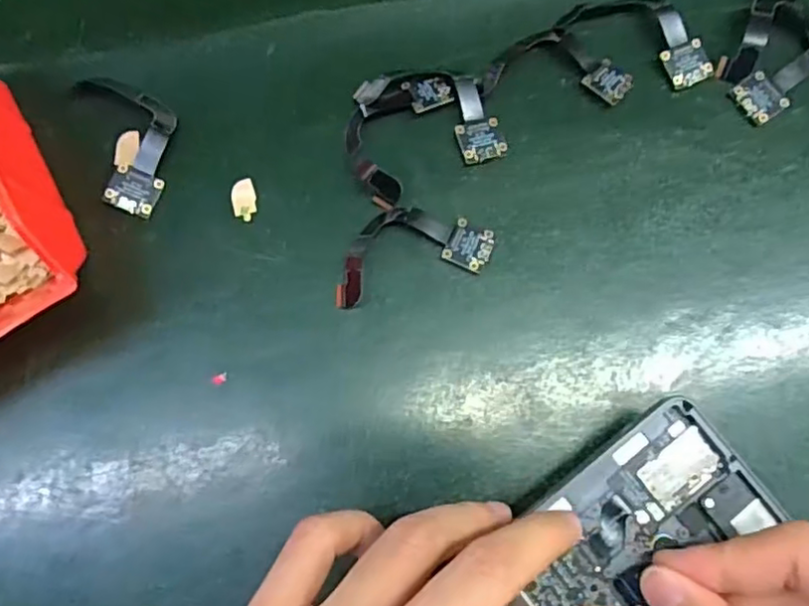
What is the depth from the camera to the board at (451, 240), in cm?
27.1
